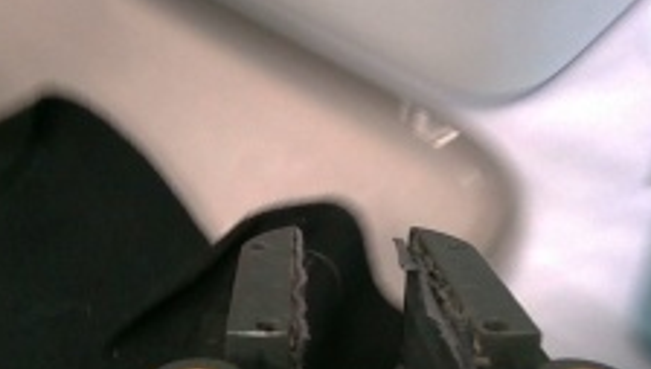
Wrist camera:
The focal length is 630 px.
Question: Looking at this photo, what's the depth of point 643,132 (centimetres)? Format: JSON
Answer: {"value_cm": 18.8}

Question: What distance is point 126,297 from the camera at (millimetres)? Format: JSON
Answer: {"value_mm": 174}

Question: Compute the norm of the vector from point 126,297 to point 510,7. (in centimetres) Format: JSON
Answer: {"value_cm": 12.9}

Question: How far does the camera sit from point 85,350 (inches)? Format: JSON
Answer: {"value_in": 6.3}

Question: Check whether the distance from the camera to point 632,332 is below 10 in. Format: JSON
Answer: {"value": true}

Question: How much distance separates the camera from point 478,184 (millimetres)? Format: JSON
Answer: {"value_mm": 183}

